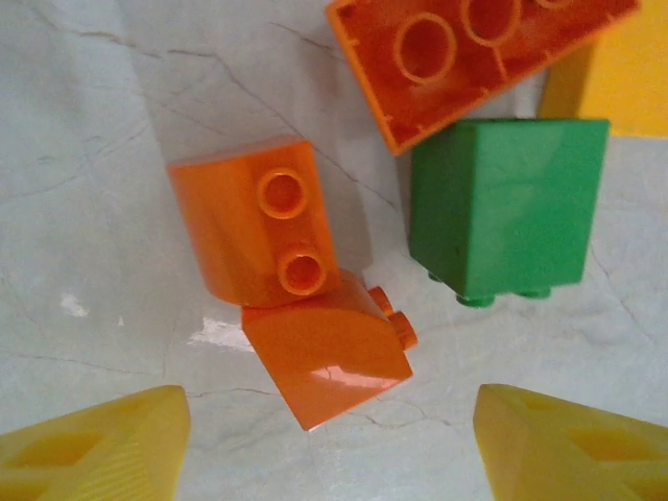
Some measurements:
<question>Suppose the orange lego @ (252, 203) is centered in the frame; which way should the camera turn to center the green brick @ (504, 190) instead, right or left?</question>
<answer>right</answer>
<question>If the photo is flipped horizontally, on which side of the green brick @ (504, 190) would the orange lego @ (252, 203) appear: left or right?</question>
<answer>right</answer>
